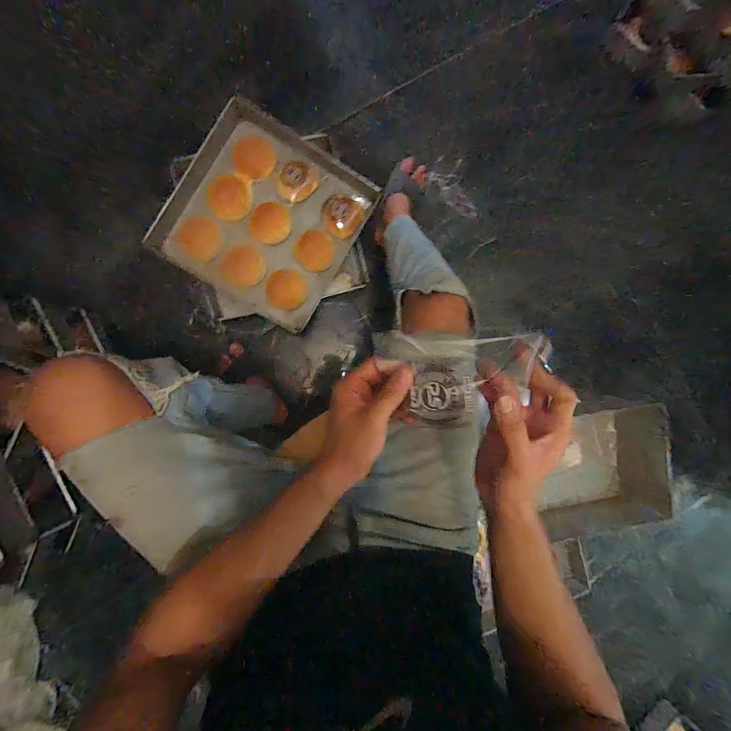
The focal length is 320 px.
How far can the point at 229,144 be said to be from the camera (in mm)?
772

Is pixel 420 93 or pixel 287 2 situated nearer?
pixel 287 2

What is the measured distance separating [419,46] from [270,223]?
558 millimetres

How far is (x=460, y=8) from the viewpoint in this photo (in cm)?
71.7

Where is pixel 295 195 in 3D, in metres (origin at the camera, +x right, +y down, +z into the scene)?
(-0.173, -0.420, 0.793)

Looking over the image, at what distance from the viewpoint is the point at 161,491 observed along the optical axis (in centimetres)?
40.2

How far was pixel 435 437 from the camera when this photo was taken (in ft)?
1.492

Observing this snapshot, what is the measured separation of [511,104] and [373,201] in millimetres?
391

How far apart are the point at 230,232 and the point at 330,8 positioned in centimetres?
55.3

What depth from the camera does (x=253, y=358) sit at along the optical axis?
0.847 metres

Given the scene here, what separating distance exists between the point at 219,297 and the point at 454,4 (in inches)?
33.57

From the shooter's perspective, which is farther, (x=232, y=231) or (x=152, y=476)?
(x=232, y=231)

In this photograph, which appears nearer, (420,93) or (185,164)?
(185,164)

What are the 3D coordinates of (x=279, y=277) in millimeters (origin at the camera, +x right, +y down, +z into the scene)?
(-217, -221, 809)

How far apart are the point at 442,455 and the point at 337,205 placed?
24.94 inches

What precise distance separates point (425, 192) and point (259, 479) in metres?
0.864

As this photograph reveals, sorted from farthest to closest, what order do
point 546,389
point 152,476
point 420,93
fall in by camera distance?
point 420,93 → point 152,476 → point 546,389

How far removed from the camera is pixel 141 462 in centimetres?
40.4

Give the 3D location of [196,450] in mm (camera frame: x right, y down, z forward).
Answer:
(-228, 115, 434)

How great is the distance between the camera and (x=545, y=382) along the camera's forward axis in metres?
0.334

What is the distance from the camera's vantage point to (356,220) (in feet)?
2.642

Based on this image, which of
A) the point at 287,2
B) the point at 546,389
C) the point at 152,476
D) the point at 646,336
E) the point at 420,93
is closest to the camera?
the point at 546,389

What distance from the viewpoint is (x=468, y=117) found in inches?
32.67
